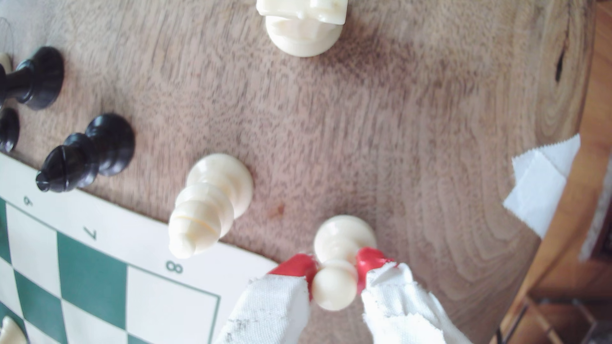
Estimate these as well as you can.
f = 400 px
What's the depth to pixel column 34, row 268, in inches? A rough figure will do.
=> 5 inches
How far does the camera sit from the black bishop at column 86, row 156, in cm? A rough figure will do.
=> 9 centimeters
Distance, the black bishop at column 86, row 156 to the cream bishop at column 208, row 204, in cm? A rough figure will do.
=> 4 centimeters
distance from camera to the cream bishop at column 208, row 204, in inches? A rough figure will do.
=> 4 inches
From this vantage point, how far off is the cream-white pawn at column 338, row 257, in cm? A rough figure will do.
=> 11 centimeters
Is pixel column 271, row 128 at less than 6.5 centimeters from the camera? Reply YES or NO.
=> NO
